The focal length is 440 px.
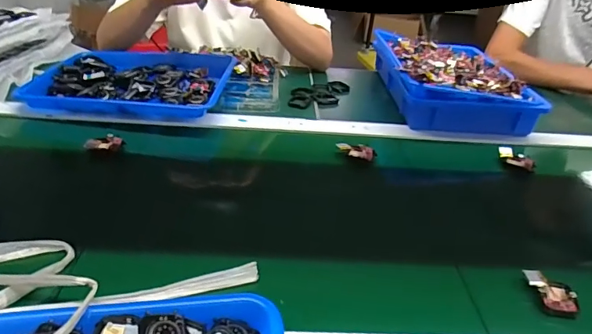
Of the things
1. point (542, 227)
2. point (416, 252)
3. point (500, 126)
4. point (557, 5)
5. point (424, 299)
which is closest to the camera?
point (424, 299)

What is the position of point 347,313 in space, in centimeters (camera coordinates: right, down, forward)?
(8.1, 23.2, 70.6)

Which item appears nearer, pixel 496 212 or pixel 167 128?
pixel 167 128

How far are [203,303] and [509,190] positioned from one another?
1069mm

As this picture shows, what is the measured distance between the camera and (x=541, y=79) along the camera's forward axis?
39.76 inches

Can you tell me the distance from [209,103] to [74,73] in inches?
10.45

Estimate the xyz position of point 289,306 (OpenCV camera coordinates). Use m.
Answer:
(-0.011, 0.227, 0.720)

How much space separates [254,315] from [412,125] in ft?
1.576

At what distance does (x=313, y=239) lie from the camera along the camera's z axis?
1241 millimetres

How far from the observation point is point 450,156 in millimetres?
749

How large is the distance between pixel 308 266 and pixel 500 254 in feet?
2.462

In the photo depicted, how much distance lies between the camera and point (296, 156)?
101.7 cm

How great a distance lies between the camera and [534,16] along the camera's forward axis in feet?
3.348

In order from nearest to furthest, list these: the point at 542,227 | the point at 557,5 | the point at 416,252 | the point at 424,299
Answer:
the point at 424,299 < the point at 557,5 < the point at 542,227 < the point at 416,252

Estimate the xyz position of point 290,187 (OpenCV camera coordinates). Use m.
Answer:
(-0.014, 0.056, 1.205)

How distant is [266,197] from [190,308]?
84.4 centimetres

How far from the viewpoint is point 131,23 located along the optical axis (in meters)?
0.848

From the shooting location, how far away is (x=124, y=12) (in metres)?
0.843

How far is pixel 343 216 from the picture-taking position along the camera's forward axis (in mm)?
1260

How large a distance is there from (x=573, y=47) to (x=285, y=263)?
2.913 ft

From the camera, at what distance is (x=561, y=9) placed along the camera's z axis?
1.033 meters

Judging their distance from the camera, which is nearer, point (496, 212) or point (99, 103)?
point (99, 103)

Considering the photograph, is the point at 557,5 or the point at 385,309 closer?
the point at 385,309
